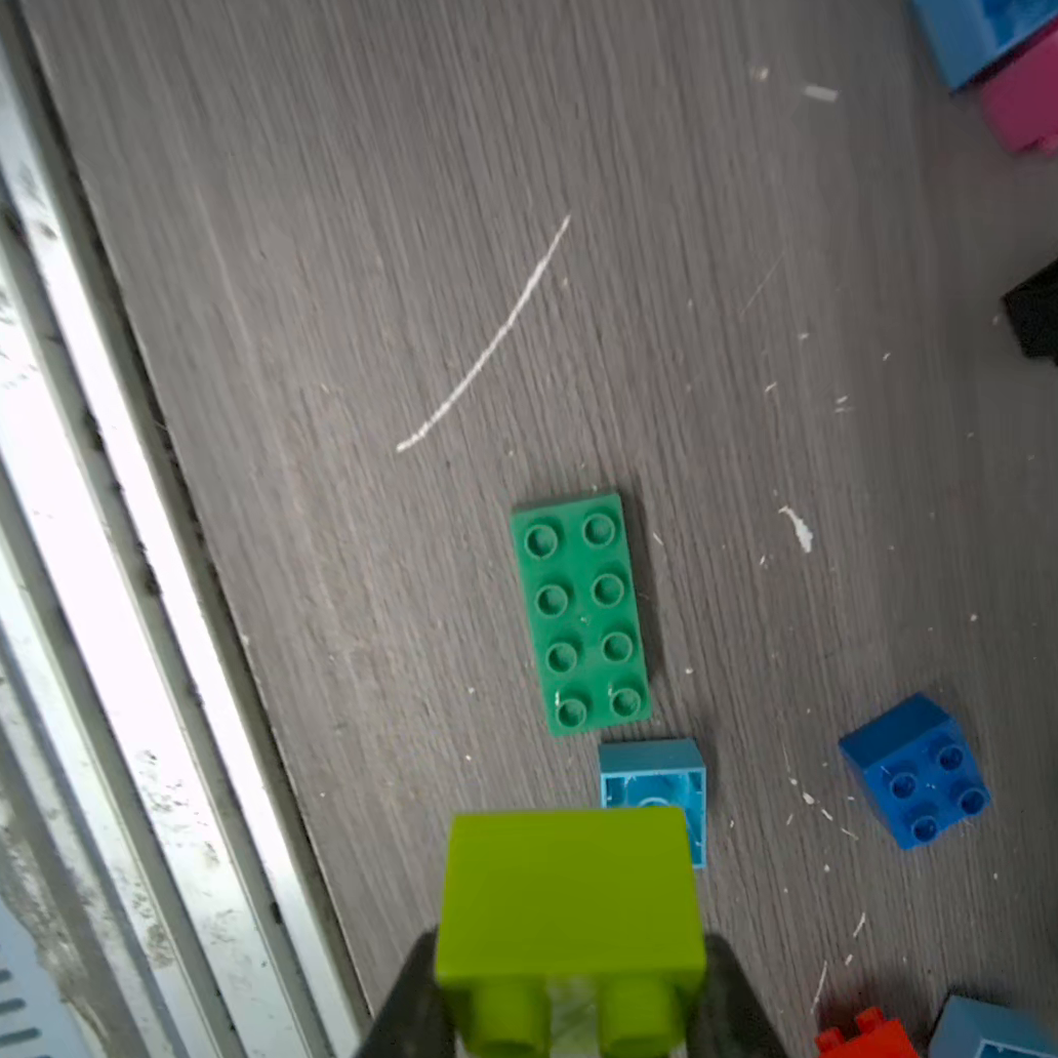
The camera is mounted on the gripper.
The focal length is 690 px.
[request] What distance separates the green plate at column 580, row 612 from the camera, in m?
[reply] The green plate at column 580, row 612 appears at a camera distance of 0.197 m.
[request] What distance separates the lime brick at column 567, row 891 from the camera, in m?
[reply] The lime brick at column 567, row 891 appears at a camera distance of 0.079 m.
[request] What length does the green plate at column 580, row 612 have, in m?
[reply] Measured end to end, the green plate at column 580, row 612 is approximately 0.063 m.
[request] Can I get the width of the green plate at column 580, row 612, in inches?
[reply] Side to side, the width of the green plate at column 580, row 612 is about 1.2 in.
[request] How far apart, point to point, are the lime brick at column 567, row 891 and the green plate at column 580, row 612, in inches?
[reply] Straight-line distance, the lime brick at column 567, row 891 to the green plate at column 580, row 612: 4.7 in.
